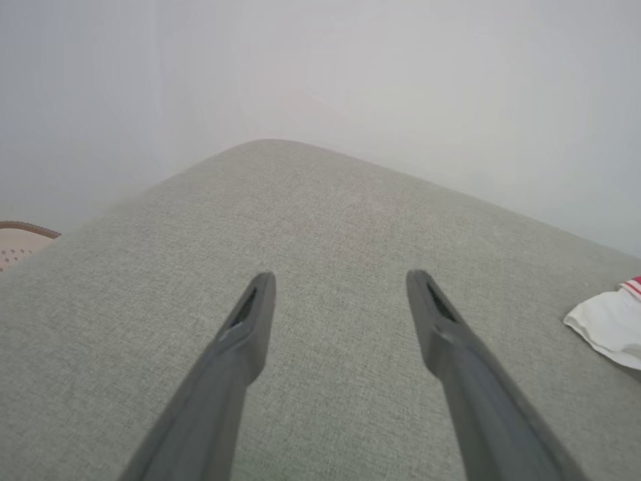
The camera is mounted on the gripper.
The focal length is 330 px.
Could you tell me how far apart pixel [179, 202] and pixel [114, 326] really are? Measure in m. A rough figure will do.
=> My estimate is 0.15m.
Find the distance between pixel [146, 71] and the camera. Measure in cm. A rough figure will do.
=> It's about 69cm away.
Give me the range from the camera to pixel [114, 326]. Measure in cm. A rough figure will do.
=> The camera is 21cm from pixel [114, 326].
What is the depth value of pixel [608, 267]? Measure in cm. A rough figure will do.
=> It's about 34cm away.
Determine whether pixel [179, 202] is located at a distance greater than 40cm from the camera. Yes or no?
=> No
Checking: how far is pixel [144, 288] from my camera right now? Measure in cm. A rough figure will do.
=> Roughly 24cm.
